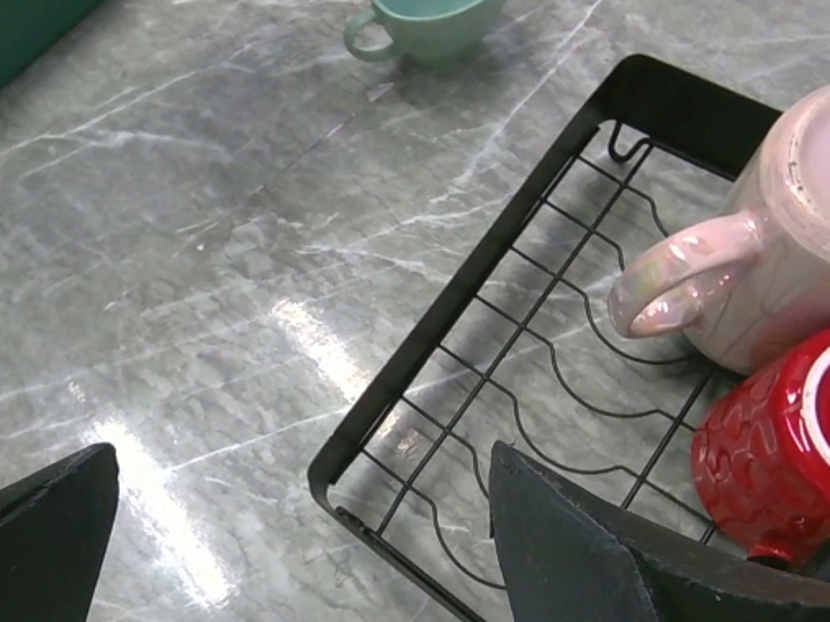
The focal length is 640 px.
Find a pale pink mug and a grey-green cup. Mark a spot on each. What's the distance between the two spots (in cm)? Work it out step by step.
Pale pink mug: pixel (744, 279), depth ≈ 25.8 cm
Grey-green cup: pixel (434, 28), depth ≈ 38.4 cm
Offset across the image ≈ 20.0 cm
Depth offset = 38.4 - 25.8 = 12.6 cm
Total distance = √(offset across the image² + depth offset²) = √(20.0² + 12.6²) = 23.6 cm
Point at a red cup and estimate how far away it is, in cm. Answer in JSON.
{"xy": [762, 457], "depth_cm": 24.7}
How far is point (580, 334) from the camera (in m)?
0.363
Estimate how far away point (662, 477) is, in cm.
33.1
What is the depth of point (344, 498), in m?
0.357
